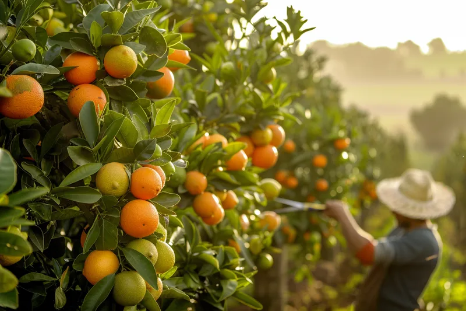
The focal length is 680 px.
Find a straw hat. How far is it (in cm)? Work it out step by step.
Pixel: (416, 195)
Endpoints: (377, 188), (454, 202)
Apparent size = sqrt((454 - 377)^2 + (202 - 188)^2) = 78 px
True size: about 38.0 cm
Depth = focal length * true size / apparent size = 680 * 38.0 / 78 = 331.3 cm
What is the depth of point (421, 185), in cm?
327.5
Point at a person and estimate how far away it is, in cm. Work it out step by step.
Pixel: (401, 243)
Endpoints: (377, 310), (420, 170)
Apparent size = sqrt((420 - 377)^2 + (310 - 170)^2) = 146 px
True size: about 67.1 cm
Depth = focal length * true size / apparent size = 680 * 67.1 / 146 = 312.5 cm
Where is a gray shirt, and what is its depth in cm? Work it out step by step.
Pixel: (406, 266)
Endpoints: (391, 310), (422, 227)
Apparent size = sqrt((422 - 391)^2 + (310 - 227)^2) = 89 px
True size: about 39.6 cm
Depth = focal length * true size / apparent size = 680 * 39.6 / 89 = 302.6 cm
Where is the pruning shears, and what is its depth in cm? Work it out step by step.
Pixel: (298, 206)
Endpoints: (275, 201), (325, 207)
Apparent size = sqrt((325 - 275)^2 + (207 - 201)^2) = 50 px
True size: about 23.9 cm
Depth = focal length * true size / apparent size = 680 * 23.9 / 50 = 325.0 cm
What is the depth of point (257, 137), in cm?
229.8
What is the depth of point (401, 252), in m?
3.001
